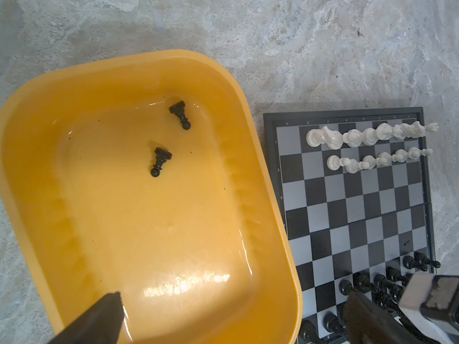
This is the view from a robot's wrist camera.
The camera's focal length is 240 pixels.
If the photo were rotated 360 degrees, which side would the black chessman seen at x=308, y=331 end up on, left or right?
=> right
With image rows numbered from the top starting at zero, is the row number of the toppled black pawn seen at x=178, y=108 smaller than that of the black chessman?
=> yes
If this photo were mirrored horizontally, would the toppled black pawn appear to the right or left of the black chessman?
=> right
Plotting raw top-origin pixel (x, y) centers on a standard y-up chart, which point sits nearer the chart's top, the black chessman or the toppled black pawn?
=> the black chessman
